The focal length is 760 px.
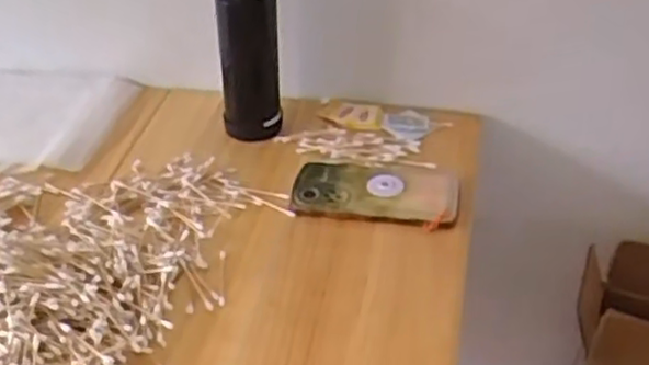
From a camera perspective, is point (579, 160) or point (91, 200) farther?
point (579, 160)

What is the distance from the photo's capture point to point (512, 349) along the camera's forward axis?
110.4 centimetres

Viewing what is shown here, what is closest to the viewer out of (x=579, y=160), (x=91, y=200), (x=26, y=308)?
(x=26, y=308)

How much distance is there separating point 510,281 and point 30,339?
66.2 cm

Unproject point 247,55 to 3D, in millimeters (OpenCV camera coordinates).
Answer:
(-87, -139, 855)

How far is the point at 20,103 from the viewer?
37.85 inches

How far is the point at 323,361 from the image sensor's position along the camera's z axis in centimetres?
61.3

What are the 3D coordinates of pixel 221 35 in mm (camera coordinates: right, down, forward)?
(-111, -156, 828)

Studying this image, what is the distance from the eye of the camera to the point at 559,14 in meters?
0.938

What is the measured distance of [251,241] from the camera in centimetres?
73.8

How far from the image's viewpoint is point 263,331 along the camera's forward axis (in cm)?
64.2

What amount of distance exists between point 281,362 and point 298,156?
29.9 cm

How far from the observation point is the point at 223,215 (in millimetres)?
762

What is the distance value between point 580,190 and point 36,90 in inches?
26.80

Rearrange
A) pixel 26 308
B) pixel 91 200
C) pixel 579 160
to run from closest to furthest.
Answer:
pixel 26 308, pixel 91 200, pixel 579 160

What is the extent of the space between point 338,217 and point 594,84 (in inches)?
14.97

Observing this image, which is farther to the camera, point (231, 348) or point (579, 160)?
point (579, 160)

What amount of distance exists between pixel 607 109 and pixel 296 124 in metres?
0.372

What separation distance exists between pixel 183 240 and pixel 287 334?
147 millimetres

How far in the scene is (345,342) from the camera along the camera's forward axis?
2.072ft

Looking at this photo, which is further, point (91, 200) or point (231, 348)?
point (91, 200)

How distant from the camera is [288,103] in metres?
0.921

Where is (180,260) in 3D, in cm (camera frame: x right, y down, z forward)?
(-13.5, 7.2, 69.8)
